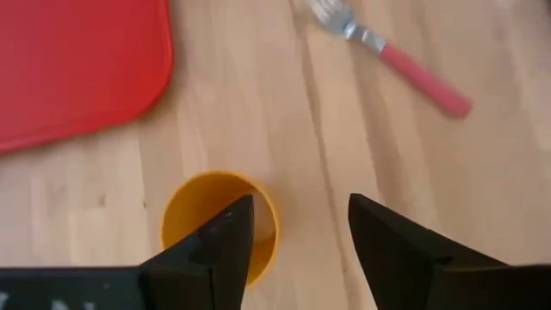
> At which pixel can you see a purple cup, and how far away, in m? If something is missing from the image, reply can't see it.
can't see it
